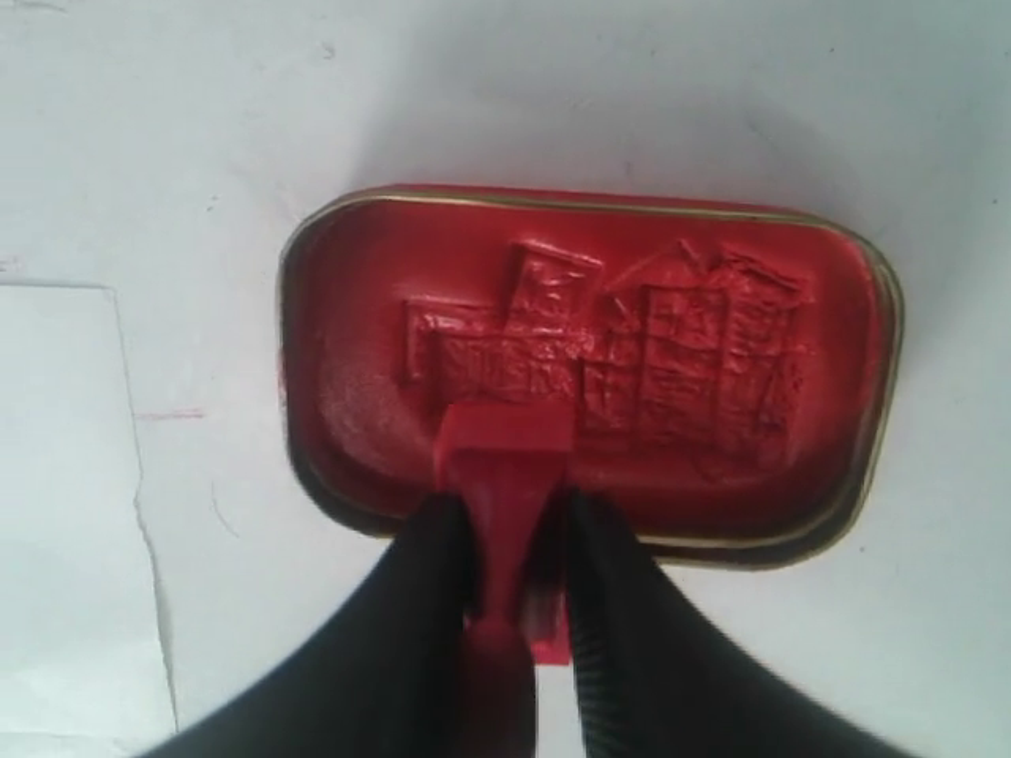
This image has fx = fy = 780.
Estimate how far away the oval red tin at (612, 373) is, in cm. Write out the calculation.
Physical size: about 14.4 cm
Edge pixels: (283, 345), (889, 397)
Apparent size = sqrt((889 - 283)^2 + (397 - 345)^2) = 608 px
Depth = focal length * physical size / apparent size = 780 * 14.4 / 608 = 18.5 cm
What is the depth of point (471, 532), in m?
0.102
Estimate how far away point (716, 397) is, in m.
0.190
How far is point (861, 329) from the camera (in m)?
0.182
